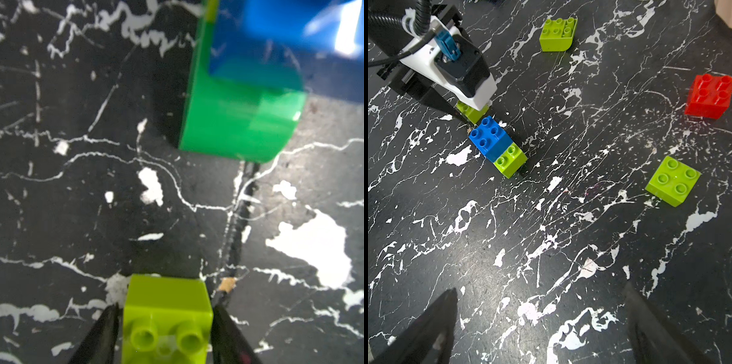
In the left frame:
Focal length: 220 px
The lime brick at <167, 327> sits 17 millimetres from the gripper's fingertips.
